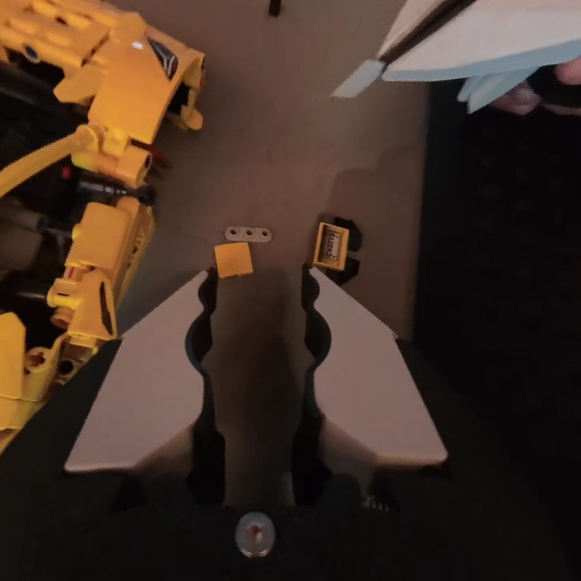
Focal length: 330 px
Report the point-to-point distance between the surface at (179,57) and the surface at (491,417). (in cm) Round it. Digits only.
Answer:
20
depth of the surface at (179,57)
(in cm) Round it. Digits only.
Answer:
14
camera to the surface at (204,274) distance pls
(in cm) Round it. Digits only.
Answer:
12
